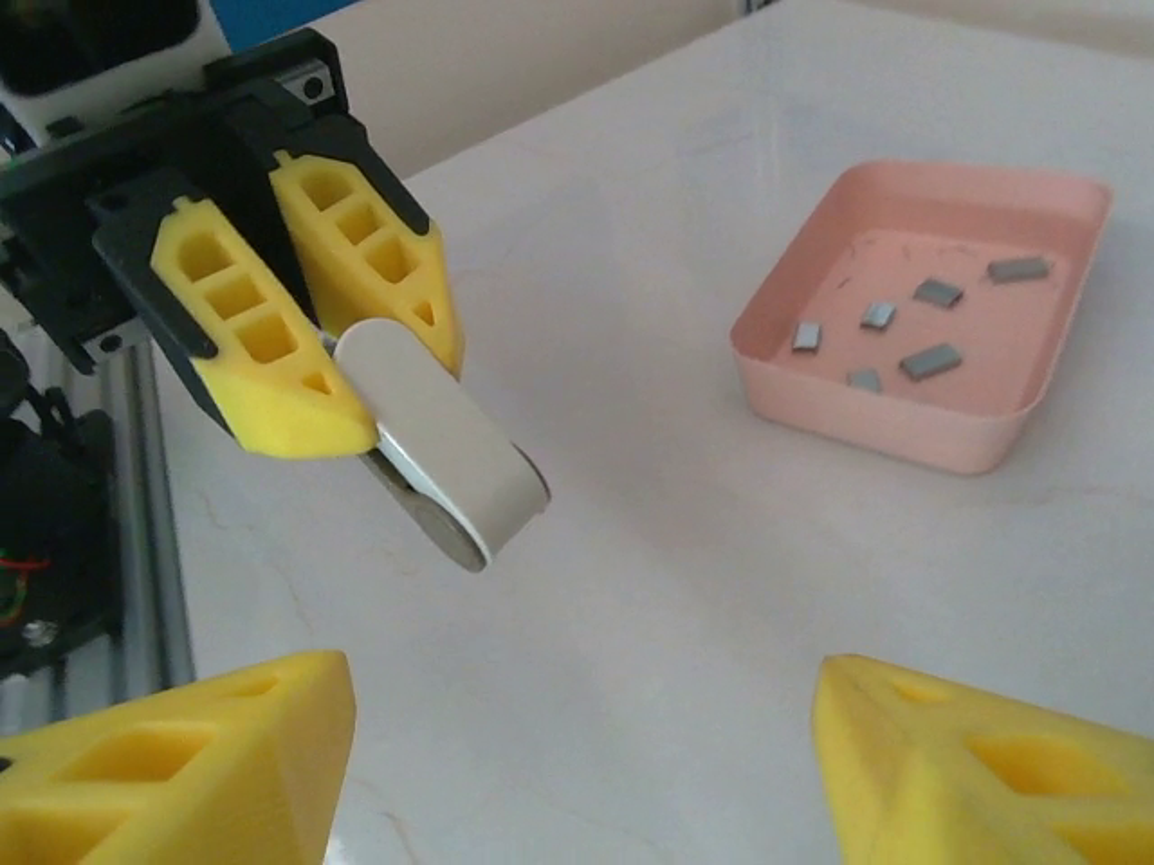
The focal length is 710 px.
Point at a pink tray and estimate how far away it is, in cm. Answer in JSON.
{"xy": [911, 433], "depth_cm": 29.5}
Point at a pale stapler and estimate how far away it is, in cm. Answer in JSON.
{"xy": [451, 451], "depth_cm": 16.2}
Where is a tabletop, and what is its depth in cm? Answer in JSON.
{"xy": [722, 577], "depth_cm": 29.8}
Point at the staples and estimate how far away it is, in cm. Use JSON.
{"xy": [877, 316], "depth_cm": 37.1}
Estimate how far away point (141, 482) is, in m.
0.44
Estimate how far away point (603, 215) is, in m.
0.52
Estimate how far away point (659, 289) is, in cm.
44.4
